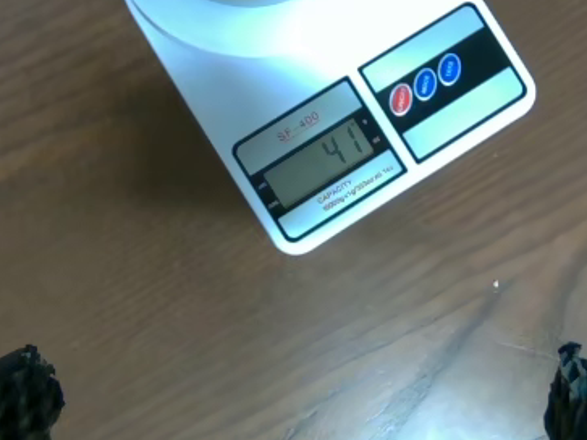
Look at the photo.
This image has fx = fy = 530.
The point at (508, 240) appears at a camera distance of 26.2 cm.
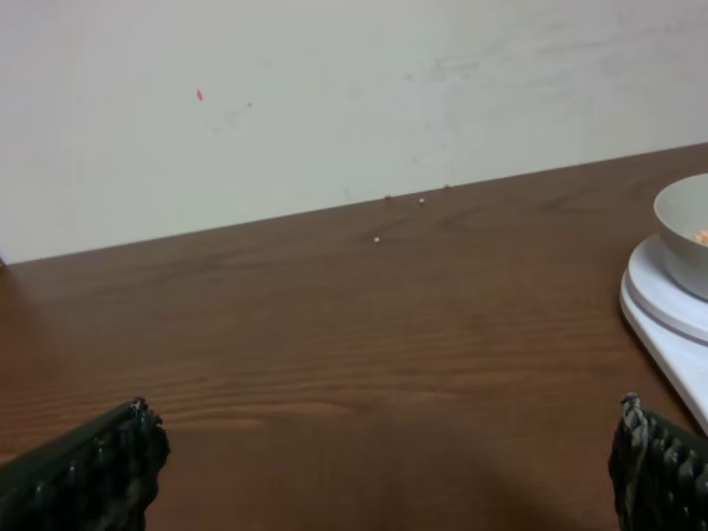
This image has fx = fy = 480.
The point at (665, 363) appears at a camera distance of 26.8 cm.
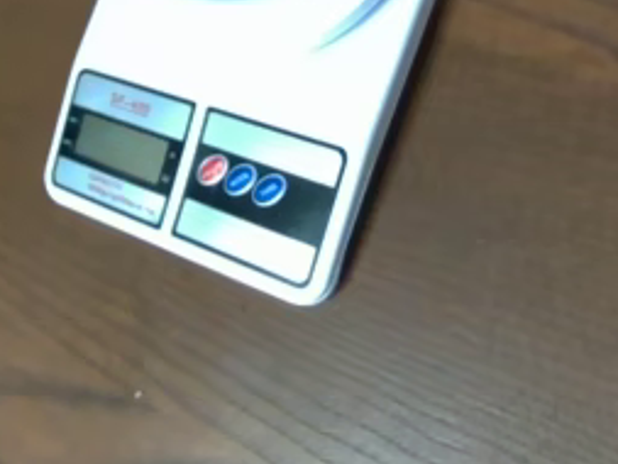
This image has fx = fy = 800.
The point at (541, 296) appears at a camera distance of 28.0 cm.
